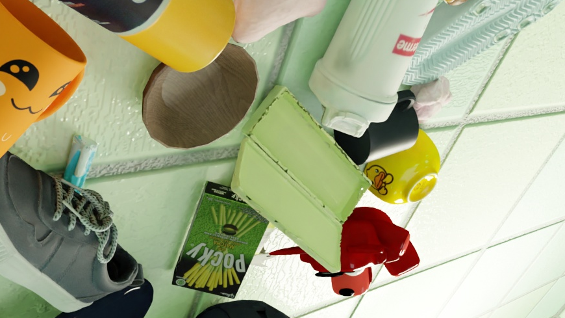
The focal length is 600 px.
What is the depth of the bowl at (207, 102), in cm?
55.0
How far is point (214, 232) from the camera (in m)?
0.694
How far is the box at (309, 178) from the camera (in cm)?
65.8
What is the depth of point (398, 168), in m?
0.825
